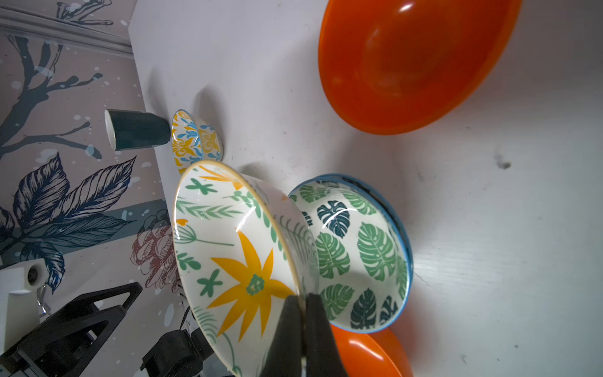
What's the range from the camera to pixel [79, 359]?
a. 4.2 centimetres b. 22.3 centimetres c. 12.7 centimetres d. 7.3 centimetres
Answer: b. 22.3 centimetres
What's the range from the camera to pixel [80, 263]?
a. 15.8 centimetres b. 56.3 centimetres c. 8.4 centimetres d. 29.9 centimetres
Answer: b. 56.3 centimetres
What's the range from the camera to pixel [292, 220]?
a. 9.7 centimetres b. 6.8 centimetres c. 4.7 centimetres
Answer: a. 9.7 centimetres
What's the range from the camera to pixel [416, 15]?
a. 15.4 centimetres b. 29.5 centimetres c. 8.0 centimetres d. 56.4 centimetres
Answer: a. 15.4 centimetres
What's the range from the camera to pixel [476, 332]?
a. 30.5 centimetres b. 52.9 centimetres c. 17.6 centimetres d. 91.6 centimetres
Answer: c. 17.6 centimetres
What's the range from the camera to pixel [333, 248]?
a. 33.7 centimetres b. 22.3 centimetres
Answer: b. 22.3 centimetres
